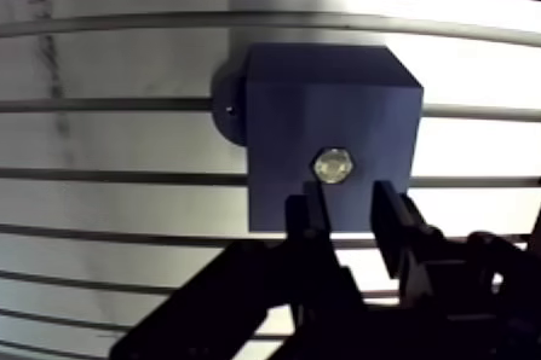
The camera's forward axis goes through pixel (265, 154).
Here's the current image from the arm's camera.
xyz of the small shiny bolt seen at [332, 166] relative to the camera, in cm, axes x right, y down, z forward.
[2.9, 0.5, 20.0]
